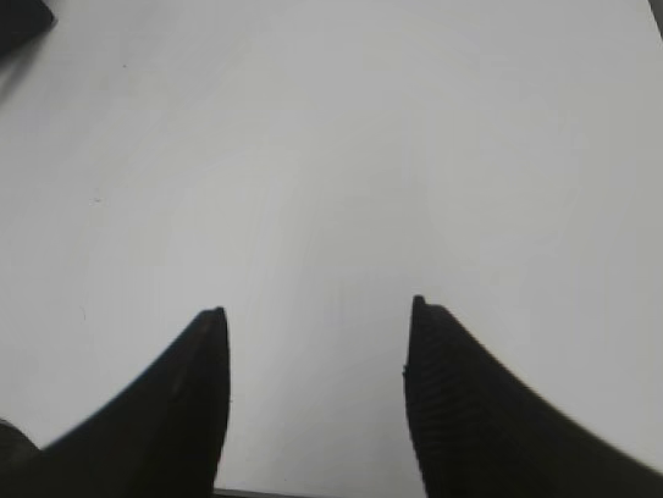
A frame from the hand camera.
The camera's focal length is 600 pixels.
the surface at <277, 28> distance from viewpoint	20.1 in
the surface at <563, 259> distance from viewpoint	16.3 in
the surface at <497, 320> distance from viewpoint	15.3 in
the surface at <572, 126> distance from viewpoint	18.9 in
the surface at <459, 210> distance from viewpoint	16.9 in
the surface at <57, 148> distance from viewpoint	16.8 in
